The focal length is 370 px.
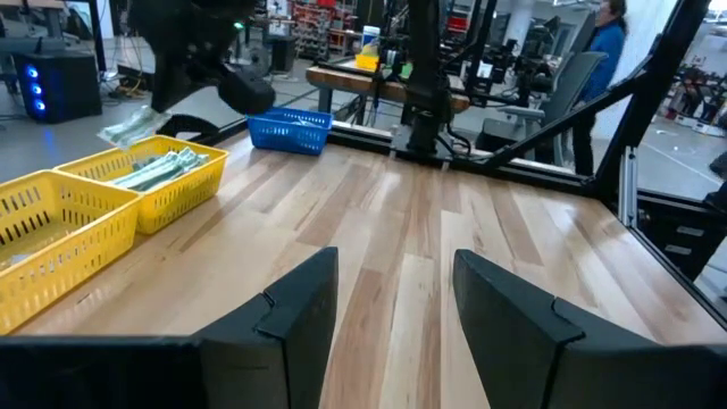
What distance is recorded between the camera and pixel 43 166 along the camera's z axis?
2.06 metres

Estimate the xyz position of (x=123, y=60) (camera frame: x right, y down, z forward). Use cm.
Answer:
(-237.3, -143.9, 356.0)

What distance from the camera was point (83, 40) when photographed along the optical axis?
3468mm

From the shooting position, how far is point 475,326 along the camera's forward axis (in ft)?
0.29

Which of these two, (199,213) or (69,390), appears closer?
(69,390)

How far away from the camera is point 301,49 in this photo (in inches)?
156.28

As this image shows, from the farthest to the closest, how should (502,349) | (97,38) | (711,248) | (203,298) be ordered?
(97,38), (711,248), (203,298), (502,349)

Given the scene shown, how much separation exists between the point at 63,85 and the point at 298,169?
304.5 cm

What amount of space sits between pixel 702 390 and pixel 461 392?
0.889 ft

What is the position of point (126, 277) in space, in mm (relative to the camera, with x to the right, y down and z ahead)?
(-216, 63, 329)

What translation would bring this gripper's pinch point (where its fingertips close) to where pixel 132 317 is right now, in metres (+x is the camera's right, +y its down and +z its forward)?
(-0.197, 0.068, 0.181)

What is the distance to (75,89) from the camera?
274.9 centimetres

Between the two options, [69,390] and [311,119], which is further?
[311,119]

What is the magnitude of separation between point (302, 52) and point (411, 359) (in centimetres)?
417.9

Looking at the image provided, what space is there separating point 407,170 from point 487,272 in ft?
1.99

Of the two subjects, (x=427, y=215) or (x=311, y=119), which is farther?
(x=311, y=119)

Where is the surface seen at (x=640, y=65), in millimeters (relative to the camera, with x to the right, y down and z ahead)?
(468, -243, 620)

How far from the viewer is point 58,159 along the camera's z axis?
2155mm

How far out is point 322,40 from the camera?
386.6 cm

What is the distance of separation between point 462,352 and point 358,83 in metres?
1.28

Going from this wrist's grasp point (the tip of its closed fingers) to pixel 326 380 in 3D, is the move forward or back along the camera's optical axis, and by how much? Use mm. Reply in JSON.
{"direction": "forward", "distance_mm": 159}

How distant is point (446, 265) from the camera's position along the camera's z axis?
16.94 inches

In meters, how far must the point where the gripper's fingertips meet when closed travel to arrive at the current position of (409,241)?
0.36

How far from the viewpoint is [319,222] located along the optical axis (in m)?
0.47

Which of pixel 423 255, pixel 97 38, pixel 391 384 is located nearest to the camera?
pixel 391 384

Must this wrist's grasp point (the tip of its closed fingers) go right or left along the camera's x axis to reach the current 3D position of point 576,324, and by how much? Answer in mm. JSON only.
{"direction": "right", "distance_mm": 27}

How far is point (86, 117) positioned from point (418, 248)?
11.142 feet
